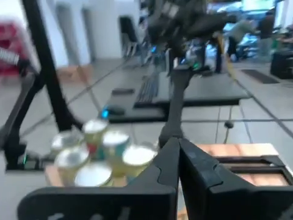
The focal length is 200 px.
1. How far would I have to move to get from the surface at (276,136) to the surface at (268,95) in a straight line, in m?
1.521 metres
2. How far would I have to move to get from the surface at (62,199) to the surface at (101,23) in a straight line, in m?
6.497 metres
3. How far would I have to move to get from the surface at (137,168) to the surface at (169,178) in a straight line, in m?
0.342 metres
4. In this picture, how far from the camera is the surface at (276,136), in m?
2.339 metres
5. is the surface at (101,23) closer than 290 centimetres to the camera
nope
